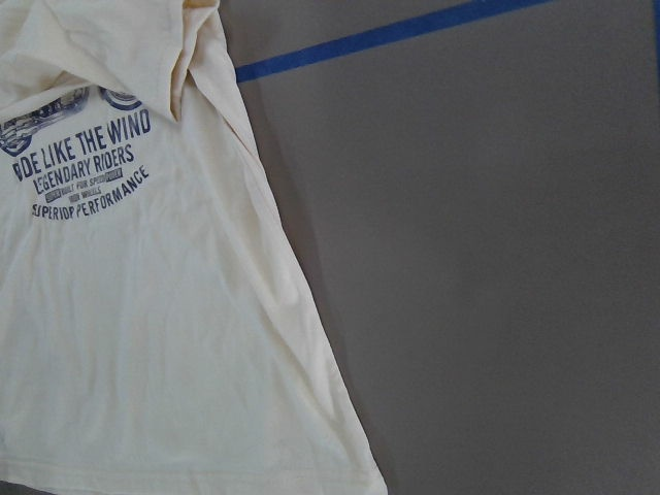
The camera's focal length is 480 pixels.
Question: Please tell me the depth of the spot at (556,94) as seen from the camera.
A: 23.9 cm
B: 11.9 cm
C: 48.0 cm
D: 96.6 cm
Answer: A

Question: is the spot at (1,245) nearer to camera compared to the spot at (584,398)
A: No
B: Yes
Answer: A

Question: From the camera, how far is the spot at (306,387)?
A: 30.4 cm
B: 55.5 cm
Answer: A

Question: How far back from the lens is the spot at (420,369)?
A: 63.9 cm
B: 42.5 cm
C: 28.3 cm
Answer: C

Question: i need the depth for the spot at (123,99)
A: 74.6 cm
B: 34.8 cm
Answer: B

